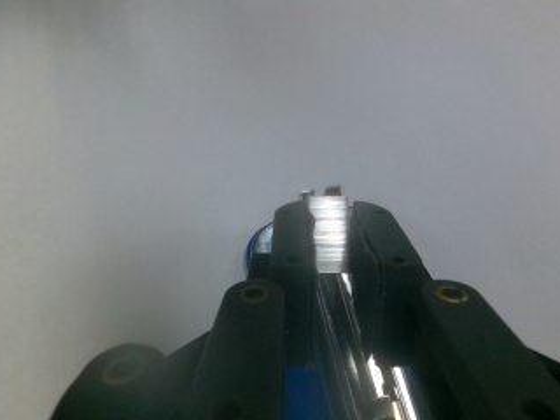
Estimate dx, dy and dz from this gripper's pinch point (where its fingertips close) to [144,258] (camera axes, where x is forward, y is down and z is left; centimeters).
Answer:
(4.7, 1.4, 6.9)

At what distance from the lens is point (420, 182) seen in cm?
17.6

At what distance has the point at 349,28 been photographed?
0.754 feet

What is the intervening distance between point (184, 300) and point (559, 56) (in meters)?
0.25

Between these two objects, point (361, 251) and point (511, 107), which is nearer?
point (361, 251)

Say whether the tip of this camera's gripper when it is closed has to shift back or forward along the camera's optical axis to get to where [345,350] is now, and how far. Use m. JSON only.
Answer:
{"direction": "back", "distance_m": 0.022}

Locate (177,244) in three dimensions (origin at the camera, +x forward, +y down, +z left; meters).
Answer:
(0.162, 0.014, 0.043)

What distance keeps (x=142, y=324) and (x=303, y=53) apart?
166 millimetres

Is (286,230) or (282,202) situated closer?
(286,230)

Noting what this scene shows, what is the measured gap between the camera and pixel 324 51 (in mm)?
219

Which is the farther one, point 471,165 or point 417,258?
point 471,165

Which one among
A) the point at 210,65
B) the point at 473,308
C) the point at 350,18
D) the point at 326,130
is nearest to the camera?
the point at 473,308

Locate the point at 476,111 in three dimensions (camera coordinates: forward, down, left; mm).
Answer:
(197, -53, -105)

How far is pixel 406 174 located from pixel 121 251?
0.13m

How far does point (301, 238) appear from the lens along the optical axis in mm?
85

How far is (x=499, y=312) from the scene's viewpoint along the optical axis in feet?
0.48

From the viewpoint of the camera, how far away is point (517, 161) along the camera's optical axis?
18.1 cm

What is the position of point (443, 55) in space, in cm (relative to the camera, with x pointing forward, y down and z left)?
(21.8, -9.1, -9.6)

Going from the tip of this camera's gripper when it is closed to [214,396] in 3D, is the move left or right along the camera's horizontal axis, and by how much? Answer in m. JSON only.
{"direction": "left", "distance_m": 0.022}

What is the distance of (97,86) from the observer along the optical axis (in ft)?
0.68

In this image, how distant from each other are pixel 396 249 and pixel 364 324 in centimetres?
1.8

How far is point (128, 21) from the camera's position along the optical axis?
0.764 ft

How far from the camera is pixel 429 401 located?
0.204 ft

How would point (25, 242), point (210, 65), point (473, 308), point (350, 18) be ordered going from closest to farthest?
point (473, 308) → point (25, 242) → point (210, 65) → point (350, 18)

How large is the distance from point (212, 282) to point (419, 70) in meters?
0.16

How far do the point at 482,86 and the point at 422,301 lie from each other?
18.5cm

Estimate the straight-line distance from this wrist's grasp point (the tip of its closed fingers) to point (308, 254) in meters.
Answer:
0.03
